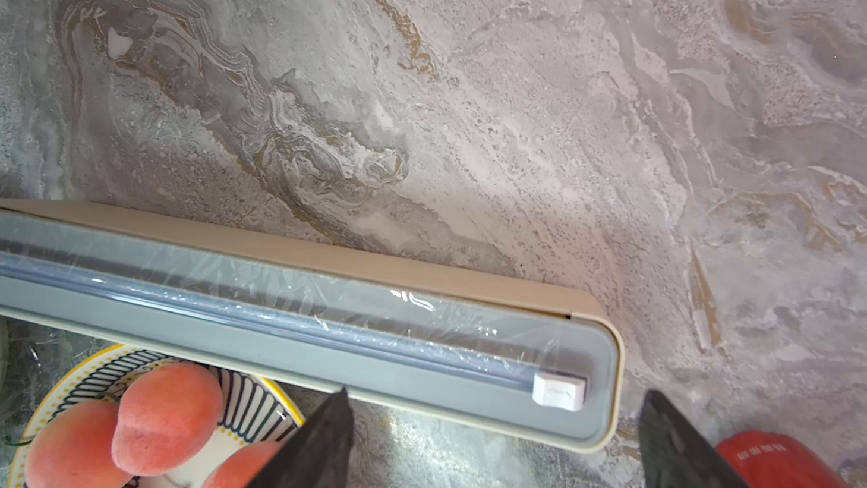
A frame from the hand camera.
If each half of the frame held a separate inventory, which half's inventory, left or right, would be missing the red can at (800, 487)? left
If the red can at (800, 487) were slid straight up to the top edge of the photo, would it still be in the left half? no
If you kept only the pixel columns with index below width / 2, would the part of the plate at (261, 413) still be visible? yes
